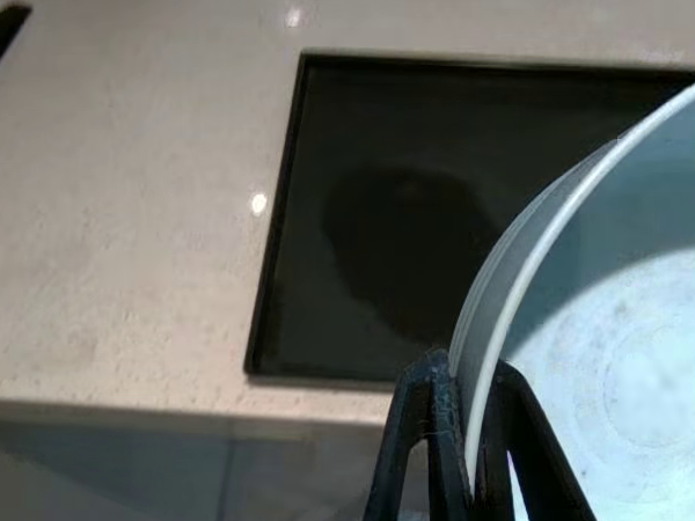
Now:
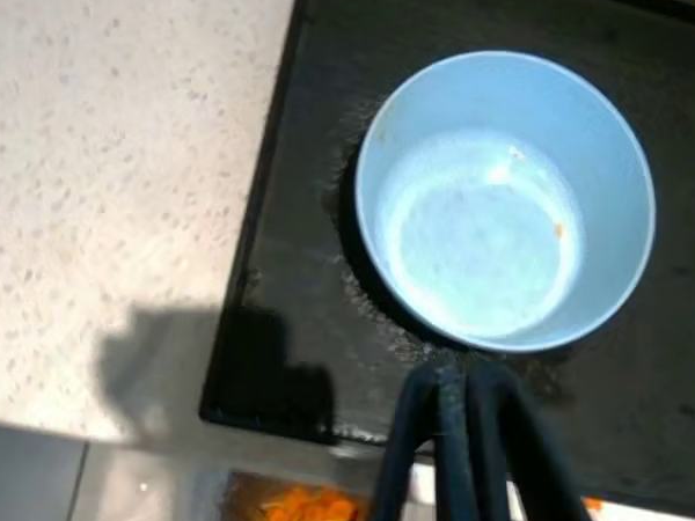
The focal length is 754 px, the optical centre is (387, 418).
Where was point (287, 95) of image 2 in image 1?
[292, 174]
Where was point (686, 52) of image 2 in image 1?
[577, 98]
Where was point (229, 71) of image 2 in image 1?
[253, 169]
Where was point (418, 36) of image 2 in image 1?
[378, 124]
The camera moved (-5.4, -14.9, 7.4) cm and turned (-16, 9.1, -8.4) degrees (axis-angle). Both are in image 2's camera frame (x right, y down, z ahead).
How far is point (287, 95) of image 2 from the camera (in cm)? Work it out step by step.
Match in image 1: (292, 174)
Lens distortion: small
With the camera's turn undone = (292, 174) rotated by (16, -9.1, 8.4) degrees = (204, -126)
Disparity in y = -126 - 95 = -221 px
Pixels from centre = -126 - 418 = -544 px
Depth = (focal length * move down - pixels from centre * move ahead) / disparity = (754 * (-14.9) - (-544) * 7.4) / (-221) = (-11234.6 - (-4025.6)) / (-221) = -7209 / (-221) = 32.6 cm
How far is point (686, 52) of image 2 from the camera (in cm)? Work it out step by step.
Match in image 1: (577, 98)
Lens distortion: small
With the camera's turn undone = (577, 98) rotated by (16, -9.1, 8.4) degrees = (542, -144)
Disparity in y = -144 - 52 = -196 px
Pixels from centre = -144 - 418 = -562 px
Depth = (focal length * move down - pixels from centre * move ahead) / disparity = (754 * (-14.9) - (-562) * 7.4) / (-196) = (-11234.6 - (-4158.8)) / (-196) = -7075.8 / (-196) = 36.1 cm
